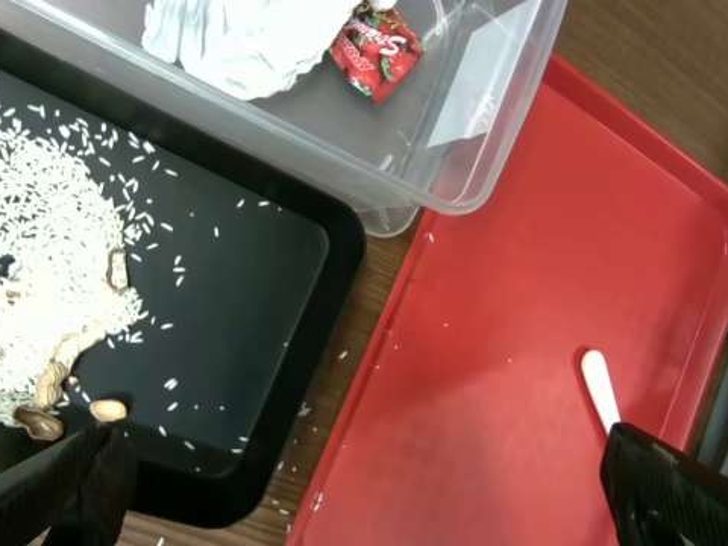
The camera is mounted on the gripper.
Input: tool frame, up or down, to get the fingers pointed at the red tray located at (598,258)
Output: In gripper coordinates, the vertical direction toward the red tray located at (598,258) is down.
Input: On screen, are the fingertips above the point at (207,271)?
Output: No.
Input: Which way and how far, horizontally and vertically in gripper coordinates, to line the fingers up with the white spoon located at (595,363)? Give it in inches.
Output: Move 6.8 inches to the right and 6.0 inches down.
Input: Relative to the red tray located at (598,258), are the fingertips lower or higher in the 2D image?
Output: In the 2D image, the fingertips appear lower than the red tray located at (598,258).
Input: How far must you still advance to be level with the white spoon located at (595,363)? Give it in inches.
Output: 9.3 inches forward.
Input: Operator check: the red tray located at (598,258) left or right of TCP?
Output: Should be right.
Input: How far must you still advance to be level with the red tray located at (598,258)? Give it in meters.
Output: Approximately 0.279 meters.
